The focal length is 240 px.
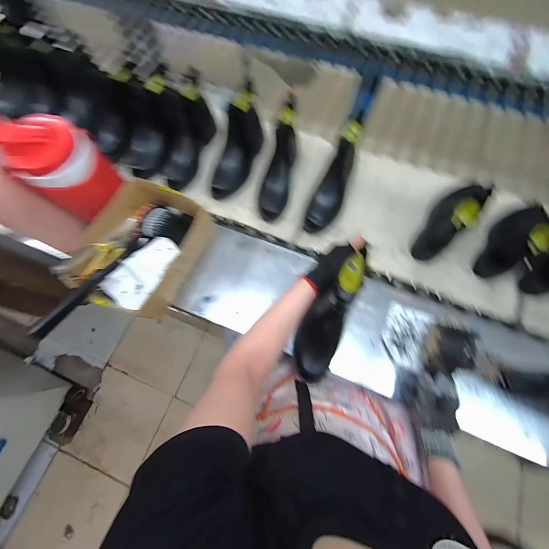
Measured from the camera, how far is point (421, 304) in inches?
22.63

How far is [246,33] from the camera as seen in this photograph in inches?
35.54

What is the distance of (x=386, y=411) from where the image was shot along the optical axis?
50.5 centimetres

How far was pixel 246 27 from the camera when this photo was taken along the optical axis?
35.48 inches

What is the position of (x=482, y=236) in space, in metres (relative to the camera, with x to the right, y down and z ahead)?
(0.536, -0.098, 0.632)

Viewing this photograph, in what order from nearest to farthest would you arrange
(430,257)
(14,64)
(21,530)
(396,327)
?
(396,327)
(430,257)
(14,64)
(21,530)

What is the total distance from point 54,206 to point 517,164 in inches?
48.12

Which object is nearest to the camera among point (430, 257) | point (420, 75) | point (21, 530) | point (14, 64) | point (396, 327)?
point (396, 327)

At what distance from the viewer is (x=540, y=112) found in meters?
0.777

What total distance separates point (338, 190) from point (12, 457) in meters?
1.575

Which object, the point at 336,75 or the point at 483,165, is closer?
the point at 483,165

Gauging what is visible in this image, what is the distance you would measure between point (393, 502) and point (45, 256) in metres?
0.832

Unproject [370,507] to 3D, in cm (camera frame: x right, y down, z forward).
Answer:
(8.4, 20.4, 21.5)

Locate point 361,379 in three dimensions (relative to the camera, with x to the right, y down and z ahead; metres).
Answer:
(0.403, 0.489, 1.135)

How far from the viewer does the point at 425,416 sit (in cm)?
43.6

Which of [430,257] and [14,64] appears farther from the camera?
[14,64]

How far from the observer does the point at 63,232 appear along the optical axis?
1.807 feet

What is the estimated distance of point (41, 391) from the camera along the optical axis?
1057mm

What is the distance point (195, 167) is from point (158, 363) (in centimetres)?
98.0

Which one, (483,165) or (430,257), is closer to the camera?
(430,257)

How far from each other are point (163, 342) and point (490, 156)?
1471 mm

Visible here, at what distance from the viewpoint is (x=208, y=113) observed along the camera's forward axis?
2.220ft

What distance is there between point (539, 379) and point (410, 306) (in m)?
0.256
